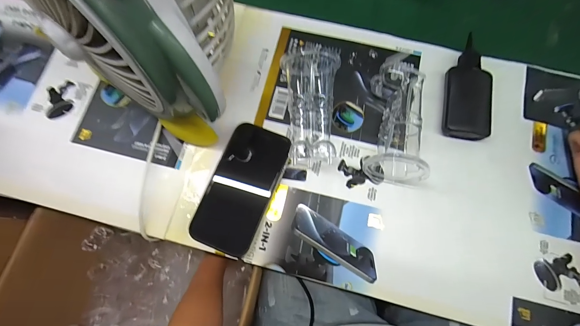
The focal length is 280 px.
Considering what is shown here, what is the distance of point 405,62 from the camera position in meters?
0.375

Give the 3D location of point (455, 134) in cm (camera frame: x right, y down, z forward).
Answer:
(20.5, -3.5, 34.0)

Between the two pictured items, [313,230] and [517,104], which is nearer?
[313,230]

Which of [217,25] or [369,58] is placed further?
[369,58]

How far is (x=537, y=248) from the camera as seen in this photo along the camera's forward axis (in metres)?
0.318

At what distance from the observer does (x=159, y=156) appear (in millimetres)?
346

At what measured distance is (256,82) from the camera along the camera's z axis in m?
0.371

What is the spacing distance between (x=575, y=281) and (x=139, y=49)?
19.37 inches

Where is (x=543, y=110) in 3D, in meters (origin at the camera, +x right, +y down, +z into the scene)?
(0.330, -0.068, 0.358)

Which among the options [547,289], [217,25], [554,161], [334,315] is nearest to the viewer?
[217,25]

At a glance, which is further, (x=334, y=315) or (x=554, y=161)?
(x=334, y=315)

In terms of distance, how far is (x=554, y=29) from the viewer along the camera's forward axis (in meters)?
0.400

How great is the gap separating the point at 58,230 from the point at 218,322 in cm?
32.9

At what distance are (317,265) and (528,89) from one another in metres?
0.362

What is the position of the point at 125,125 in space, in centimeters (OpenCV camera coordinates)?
(-21.3, -4.9, 35.5)

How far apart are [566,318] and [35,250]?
0.743 meters

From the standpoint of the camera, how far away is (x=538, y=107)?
35.8 centimetres

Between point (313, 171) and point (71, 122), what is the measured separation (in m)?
0.320

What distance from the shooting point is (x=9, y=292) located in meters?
0.436

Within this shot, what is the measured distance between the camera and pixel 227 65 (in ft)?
1.211

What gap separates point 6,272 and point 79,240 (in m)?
0.118

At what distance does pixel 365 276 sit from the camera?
311 millimetres

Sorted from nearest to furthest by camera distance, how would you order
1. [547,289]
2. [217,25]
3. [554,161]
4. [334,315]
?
[217,25]
[547,289]
[554,161]
[334,315]
